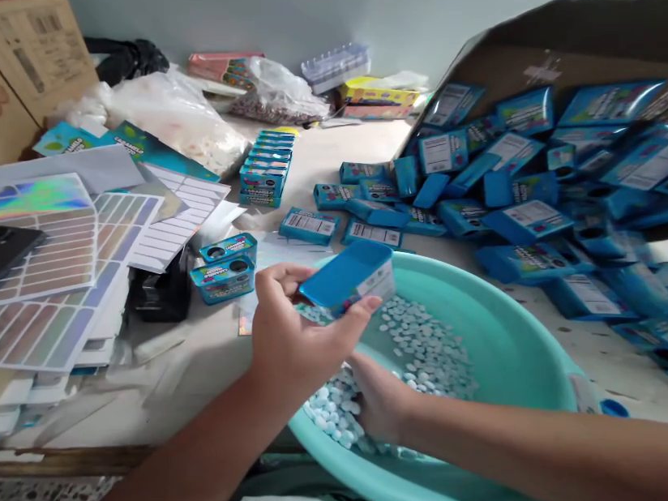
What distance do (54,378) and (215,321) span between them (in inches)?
7.27

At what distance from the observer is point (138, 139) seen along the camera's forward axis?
385 mm

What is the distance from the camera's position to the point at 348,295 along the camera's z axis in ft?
0.662

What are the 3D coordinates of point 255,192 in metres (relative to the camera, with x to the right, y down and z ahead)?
(-0.151, -0.150, 0.485)

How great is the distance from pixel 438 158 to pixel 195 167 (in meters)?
0.489

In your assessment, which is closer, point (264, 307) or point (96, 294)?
point (264, 307)

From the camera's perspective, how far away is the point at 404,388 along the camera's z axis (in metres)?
0.263

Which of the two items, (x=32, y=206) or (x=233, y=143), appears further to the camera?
(x=233, y=143)

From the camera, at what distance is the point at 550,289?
1.767 feet

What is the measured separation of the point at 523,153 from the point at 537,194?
0.106 m

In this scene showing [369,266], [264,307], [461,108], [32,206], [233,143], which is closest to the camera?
[264,307]

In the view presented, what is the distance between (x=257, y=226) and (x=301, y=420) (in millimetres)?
385

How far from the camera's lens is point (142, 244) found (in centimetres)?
30.7

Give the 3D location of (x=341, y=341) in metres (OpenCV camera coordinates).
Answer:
(0.005, 0.087, 0.192)

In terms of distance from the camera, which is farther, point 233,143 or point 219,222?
point 233,143

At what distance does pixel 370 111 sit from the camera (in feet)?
2.882

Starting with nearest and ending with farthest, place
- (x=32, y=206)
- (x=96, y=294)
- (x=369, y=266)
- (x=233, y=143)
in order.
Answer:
(x=369, y=266), (x=96, y=294), (x=32, y=206), (x=233, y=143)

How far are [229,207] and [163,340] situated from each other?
0.946 ft

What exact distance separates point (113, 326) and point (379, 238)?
0.440 m

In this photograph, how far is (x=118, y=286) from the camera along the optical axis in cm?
26.4

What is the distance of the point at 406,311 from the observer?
0.432 meters

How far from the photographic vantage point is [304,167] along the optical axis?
661 mm

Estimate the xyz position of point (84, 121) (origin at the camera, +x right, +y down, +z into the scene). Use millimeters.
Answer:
(-412, -292, 347)
